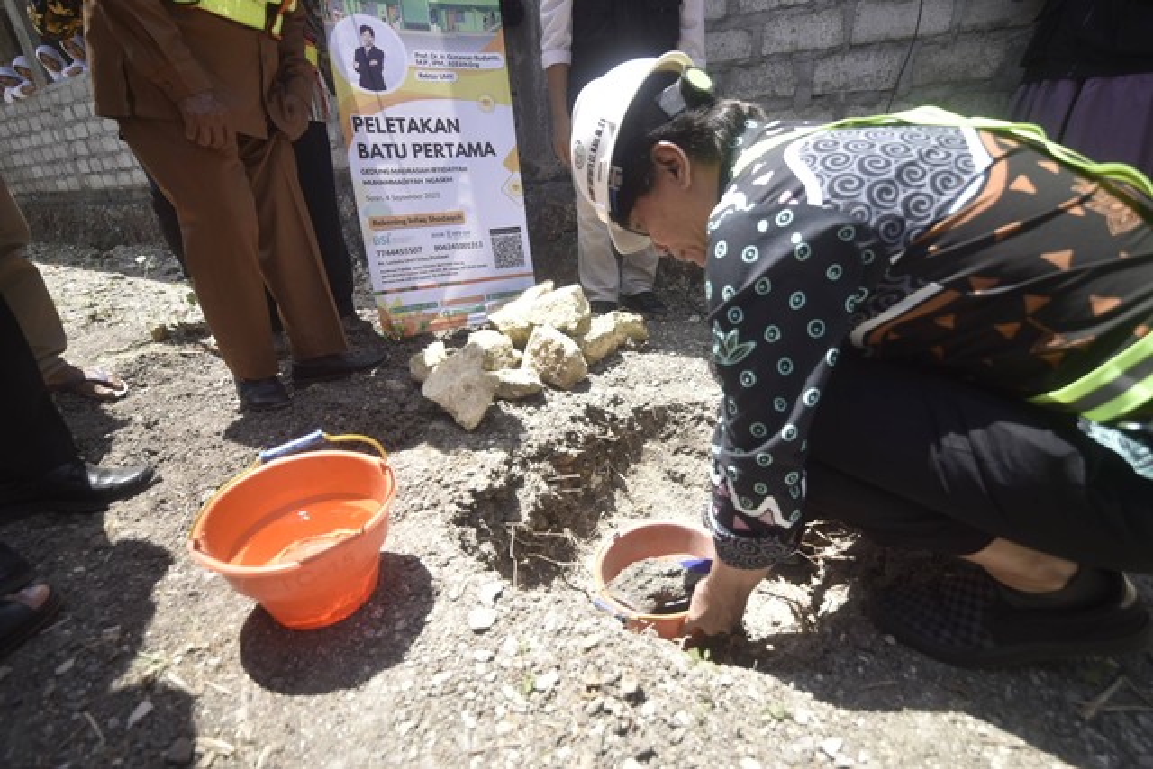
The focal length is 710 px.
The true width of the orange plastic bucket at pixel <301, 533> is 0.29 meters.
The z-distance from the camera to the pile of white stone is 1.96 meters.
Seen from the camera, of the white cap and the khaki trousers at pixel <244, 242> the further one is the khaki trousers.
